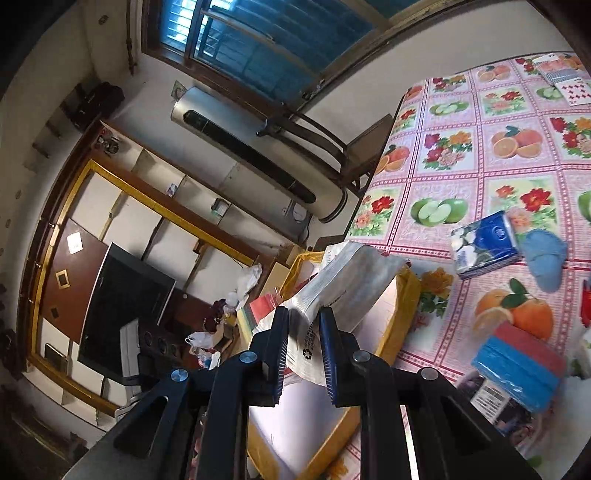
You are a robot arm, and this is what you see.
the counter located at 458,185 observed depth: 25 centimetres
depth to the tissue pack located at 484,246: 17 centimetres
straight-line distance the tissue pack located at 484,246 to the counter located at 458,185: 12 centimetres
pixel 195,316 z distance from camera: 186 centimetres
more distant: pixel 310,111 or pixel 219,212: pixel 219,212
